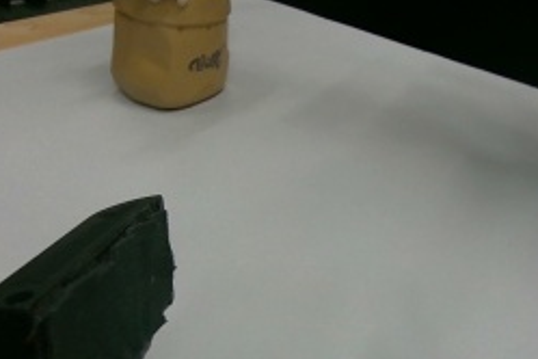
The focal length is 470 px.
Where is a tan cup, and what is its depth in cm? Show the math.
Pixel: (171, 57)
Edge pixels: (116, 37), (226, 41)
Size in the image = √((226 - 116)² + (41 - 37)²) = 110 px
True size ≈ 7.3 cm
Depth = focal length × true size / size in the image = 470 × 7.3 / 110 = 31.2 cm
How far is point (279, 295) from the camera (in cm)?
22.1
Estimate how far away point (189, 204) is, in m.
0.260
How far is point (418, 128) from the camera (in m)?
0.385
